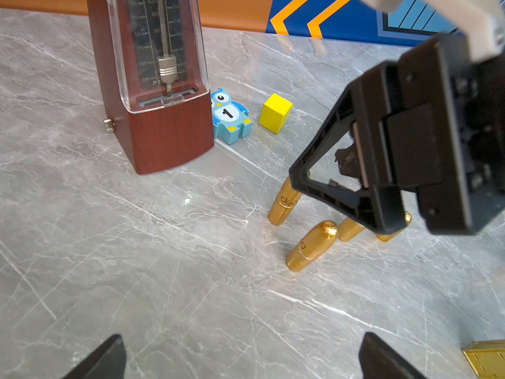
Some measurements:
* **farther target (the yellow cube, the metronome):** yellow cube
* **the yellow cube width across (m):** 0.033
* **distance camera to the owl block near (231, 114) (m):** 0.292
